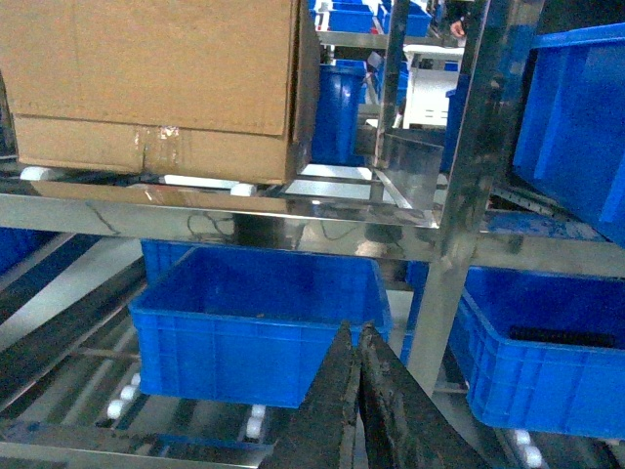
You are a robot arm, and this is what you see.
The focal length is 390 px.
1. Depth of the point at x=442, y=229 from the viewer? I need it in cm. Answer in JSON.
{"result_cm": 35.0}
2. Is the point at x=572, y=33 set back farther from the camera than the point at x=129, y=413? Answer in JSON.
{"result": false}
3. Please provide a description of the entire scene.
A metal storage rack with small white rollers fills the view, with a large brown cardboard box on its upper level at the left. Blue open-topped bins rest on the lower level, and further blue containers are visible at the right and in the background. A dark, pointed object extends into view from the bottom edge.
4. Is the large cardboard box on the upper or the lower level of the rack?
On the upper level.
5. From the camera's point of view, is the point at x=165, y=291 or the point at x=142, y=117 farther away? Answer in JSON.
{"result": "point at x=165, y=291"}
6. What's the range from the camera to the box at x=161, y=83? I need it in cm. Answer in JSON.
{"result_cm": 39.7}
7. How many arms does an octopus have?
An octopus has eight arms.
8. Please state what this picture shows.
The picture shows a metal rack with rollers that holds blue plastic bins and a large cardboard box.
